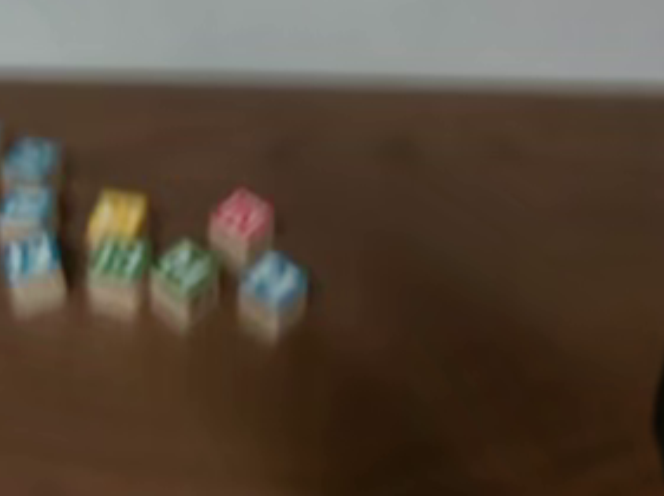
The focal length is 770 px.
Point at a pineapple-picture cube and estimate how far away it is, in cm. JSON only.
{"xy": [121, 256], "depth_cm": 44.9}
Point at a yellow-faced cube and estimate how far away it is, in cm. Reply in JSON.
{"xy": [121, 209], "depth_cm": 47.7}
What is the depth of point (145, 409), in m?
0.41
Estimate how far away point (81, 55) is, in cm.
62.2
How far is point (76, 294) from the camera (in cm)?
46.6
